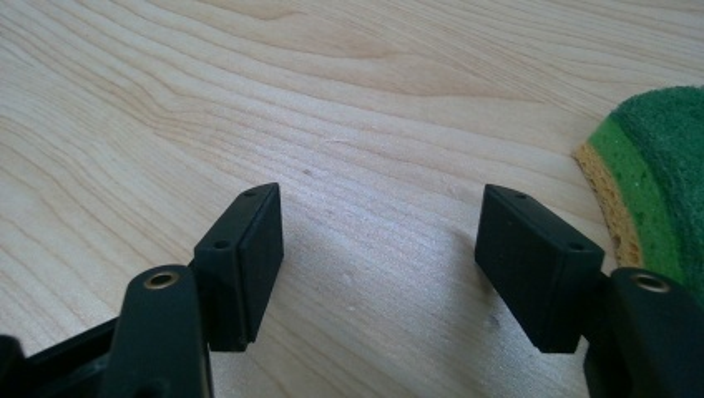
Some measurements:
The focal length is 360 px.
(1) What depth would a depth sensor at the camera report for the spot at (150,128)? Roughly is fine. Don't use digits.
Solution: five inches
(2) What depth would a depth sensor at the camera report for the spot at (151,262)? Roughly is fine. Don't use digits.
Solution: four inches
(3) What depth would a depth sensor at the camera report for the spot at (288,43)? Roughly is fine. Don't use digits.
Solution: six inches
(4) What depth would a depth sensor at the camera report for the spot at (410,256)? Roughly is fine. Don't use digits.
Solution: four inches
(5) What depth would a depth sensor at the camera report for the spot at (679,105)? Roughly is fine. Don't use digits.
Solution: four inches
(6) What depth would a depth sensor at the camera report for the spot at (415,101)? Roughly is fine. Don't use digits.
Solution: five inches
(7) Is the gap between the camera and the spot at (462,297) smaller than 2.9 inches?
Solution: no
